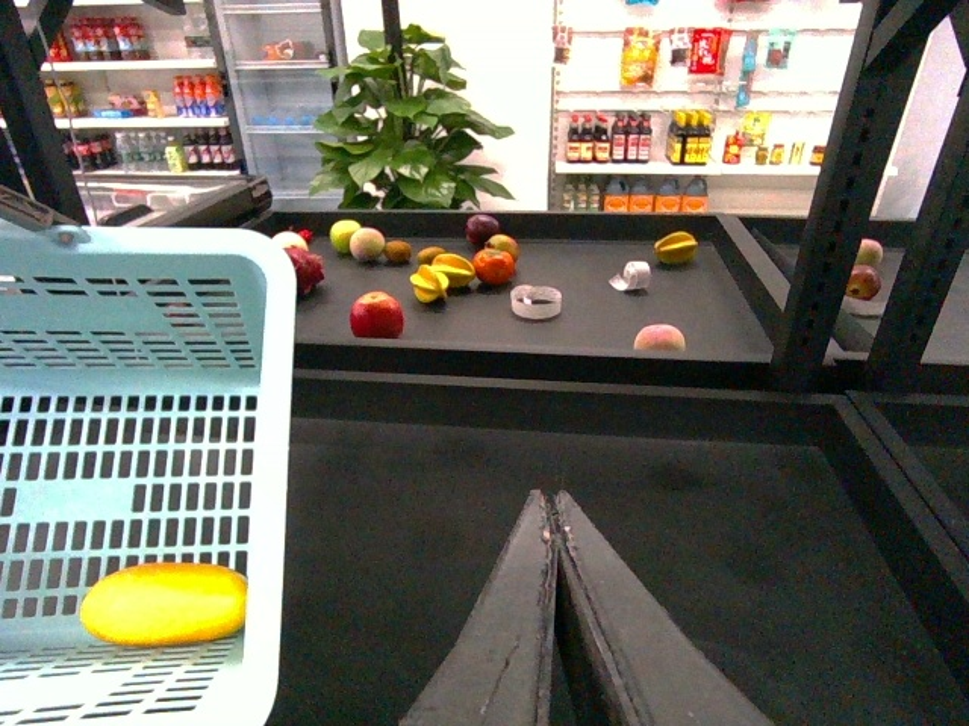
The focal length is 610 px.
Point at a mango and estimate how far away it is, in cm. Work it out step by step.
Pixel: (156, 604)
Opposite edges: (162, 563), (162, 645)
Span in pixels = 645 − 563 = 82 px
Real span ≈ 5.5 cm
Distance from the camera = focal length × real span / span in pixels = 610 × 5.5 / 82 = 40.9 cm
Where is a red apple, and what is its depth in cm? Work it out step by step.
Pixel: (374, 313)
Opposite edges: (350, 314), (403, 314)
Span in pixels = 403 − 350 = 53 px
Real span ≈ 9.6 cm
Distance from the camera = focal length × real span / span in pixels = 610 × 9.6 / 53 = 110.5 cm
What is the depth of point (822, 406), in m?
0.776
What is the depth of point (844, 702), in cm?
50.9
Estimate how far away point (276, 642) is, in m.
0.307
